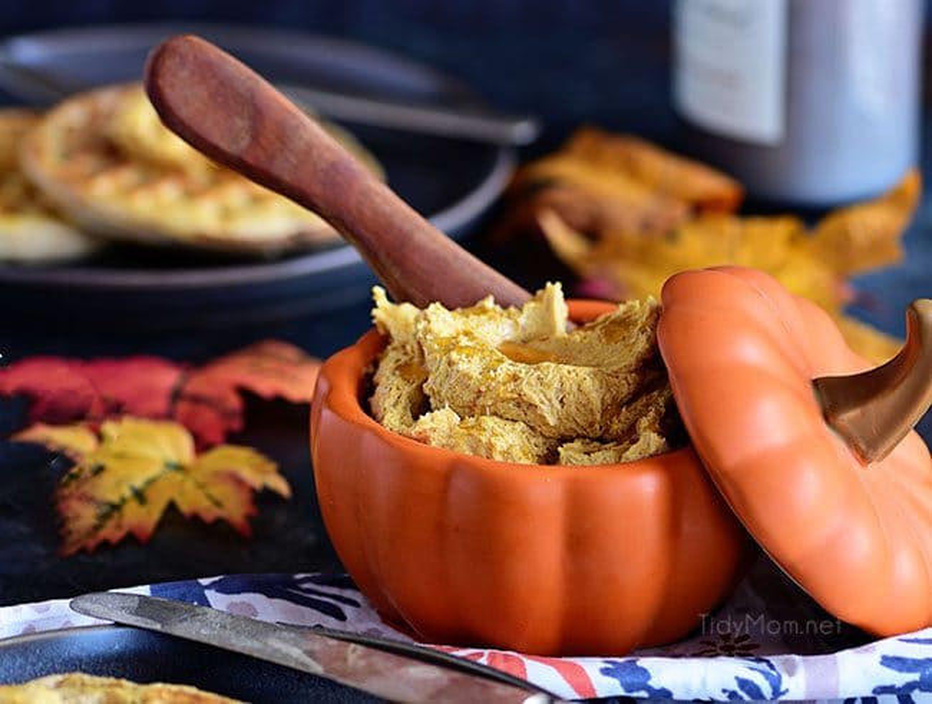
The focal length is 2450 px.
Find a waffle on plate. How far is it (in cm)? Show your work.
Pixel: (158, 181)
Edges: (26, 138), (336, 238)
Apparent span = sqrt((336 - 26)^2 + (238 - 138)^2) = 326 px
Real span: about 11.2 cm
Distance = focal length * real span / apparent span = 2450 * 11.2 / 326 = 84.2 cm
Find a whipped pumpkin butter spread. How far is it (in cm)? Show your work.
Pixel: (525, 382)
Edges: (379, 364), (671, 396)
Apparent span = sqrt((671 - 379)^2 + (396 - 364)^2) = 294 px
Real span: about 7.1 cm
Distance = focal length * real span / apparent span = 2450 * 7.1 / 294 = 59.2 cm
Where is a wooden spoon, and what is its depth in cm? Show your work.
Pixel: (311, 172)
Edges: (151, 55), (512, 304)
Apparent span = sqrt((512 - 151)^2 + (304 - 55)^2) = 439 px
Real span: about 11.2 cm
Distance = focal length * real span / apparent span = 2450 * 11.2 / 439 = 62.5 cm
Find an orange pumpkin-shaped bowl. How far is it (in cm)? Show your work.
Pixel: (518, 534)
Edges: (316, 478), (729, 590)
Apparent span = sqrt((729 - 316)^2 + (590 - 478)^2) = 428 px
Real span: about 10.2 cm
Distance = focal length * real span / apparent span = 2450 * 10.2 / 428 = 58.4 cm
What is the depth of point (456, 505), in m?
0.577
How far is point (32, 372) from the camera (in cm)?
77.4
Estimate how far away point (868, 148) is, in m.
0.942
